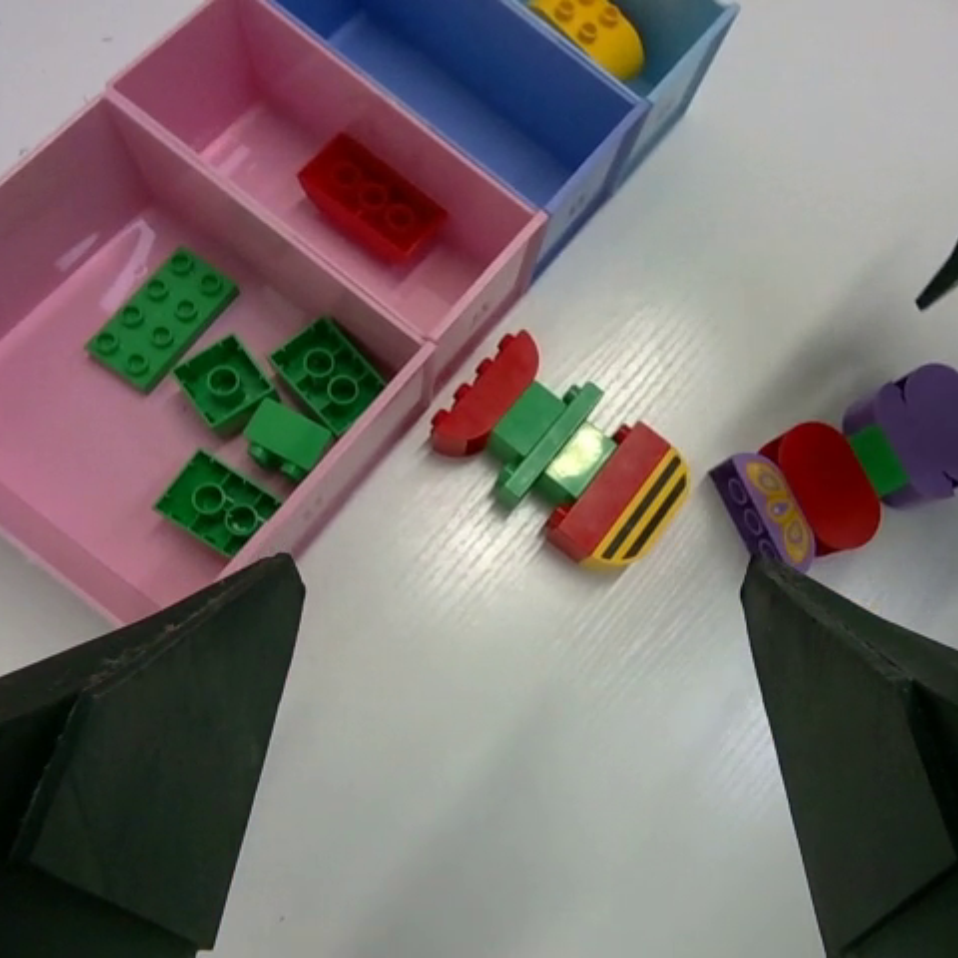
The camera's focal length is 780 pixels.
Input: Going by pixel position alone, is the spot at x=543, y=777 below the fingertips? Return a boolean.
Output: True
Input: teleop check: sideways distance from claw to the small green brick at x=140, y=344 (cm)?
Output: Left by 17.3 cm
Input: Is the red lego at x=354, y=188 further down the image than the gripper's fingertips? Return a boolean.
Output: False
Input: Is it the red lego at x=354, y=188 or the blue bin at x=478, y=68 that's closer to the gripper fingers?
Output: The red lego
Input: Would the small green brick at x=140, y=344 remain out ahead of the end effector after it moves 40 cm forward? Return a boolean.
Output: False
